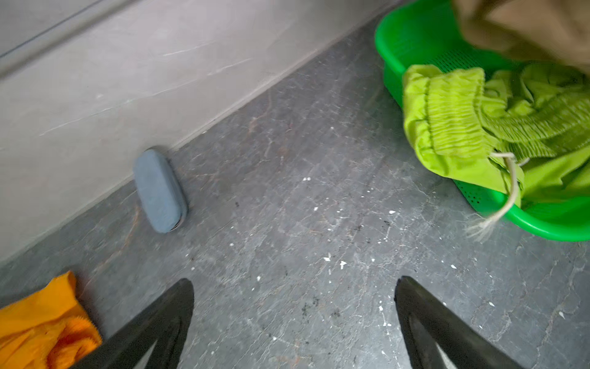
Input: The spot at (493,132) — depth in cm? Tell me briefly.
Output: I'd say 27.8 cm.
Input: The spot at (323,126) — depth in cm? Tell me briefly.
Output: I'd say 40.3 cm.
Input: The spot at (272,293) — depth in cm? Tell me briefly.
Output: I'd say 31.6 cm.
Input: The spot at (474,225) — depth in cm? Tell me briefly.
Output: I'd say 31.2 cm.
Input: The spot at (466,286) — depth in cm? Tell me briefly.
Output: I'd say 28.9 cm.
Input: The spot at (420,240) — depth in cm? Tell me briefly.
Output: I'd say 31.5 cm.
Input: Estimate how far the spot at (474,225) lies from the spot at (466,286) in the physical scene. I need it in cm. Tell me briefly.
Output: Approximately 8.4 cm.
